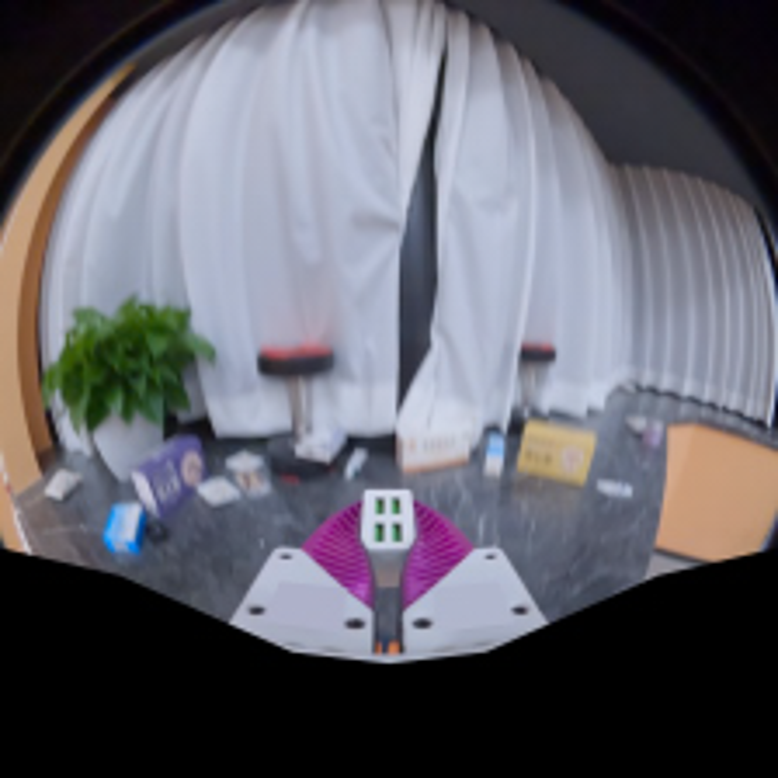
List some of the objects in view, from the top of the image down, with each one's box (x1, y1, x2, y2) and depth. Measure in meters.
white curtain: [399, 14, 538, 445], 0.534 m
red and black stool: [257, 344, 333, 479], 0.558 m
red and black stool: [518, 344, 556, 427], 0.783 m
yellow box: [518, 420, 597, 486], 0.595 m
cardboard box: [396, 427, 472, 472], 0.657 m
purple box: [132, 434, 208, 518], 0.420 m
white plastic packet: [226, 452, 264, 472], 0.659 m
white plastic packet: [233, 469, 271, 500], 0.562 m
white plastic packet: [198, 476, 240, 507], 0.512 m
white plastic packet: [597, 479, 632, 500], 0.518 m

